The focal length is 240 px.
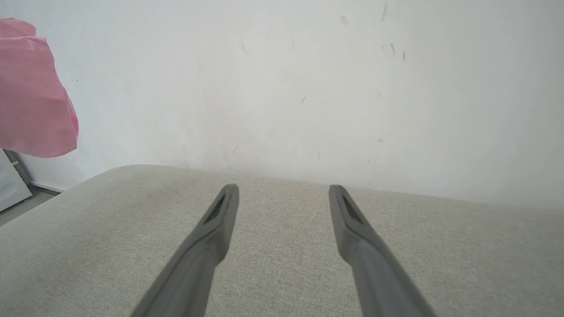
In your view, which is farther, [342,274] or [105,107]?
[105,107]

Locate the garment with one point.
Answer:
(21, 94)

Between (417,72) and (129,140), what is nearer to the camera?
(417,72)

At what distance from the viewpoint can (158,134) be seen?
0.72 meters

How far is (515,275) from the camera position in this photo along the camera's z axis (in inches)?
8.40

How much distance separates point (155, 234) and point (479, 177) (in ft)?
1.79

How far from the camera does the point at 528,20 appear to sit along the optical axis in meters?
0.30

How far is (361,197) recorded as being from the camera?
369 mm

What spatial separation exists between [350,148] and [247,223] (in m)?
0.28

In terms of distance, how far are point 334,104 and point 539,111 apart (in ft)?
1.05

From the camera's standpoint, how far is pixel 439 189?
460mm

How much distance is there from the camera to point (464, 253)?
0.798 ft

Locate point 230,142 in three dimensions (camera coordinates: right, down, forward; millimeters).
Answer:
(-136, -40, 625)

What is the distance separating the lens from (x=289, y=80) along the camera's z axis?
1.577ft

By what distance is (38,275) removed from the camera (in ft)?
0.89

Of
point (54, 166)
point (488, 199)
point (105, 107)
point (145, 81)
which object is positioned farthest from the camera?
point (54, 166)

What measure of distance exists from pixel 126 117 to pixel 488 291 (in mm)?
906

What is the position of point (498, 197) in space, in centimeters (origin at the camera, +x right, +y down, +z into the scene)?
(40.3, 7.2, 42.2)
